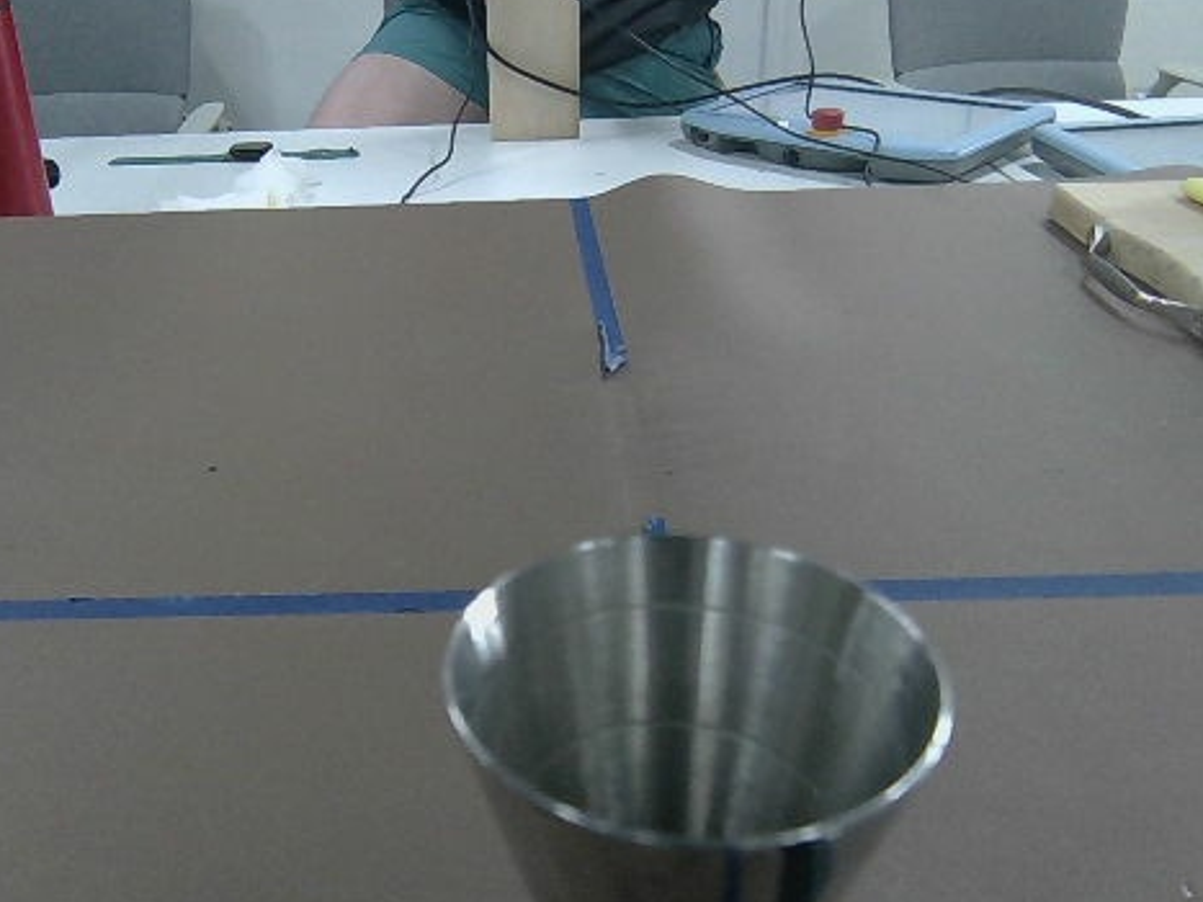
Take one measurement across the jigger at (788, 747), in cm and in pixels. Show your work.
Actual size ≈ 4.5 cm
Edges: (519, 867), (943, 679)
Apparent size = √((943 − 519)² + (867 − 679)²) = 464 px
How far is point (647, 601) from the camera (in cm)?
13.9
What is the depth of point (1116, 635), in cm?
30.9
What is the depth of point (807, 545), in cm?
35.5
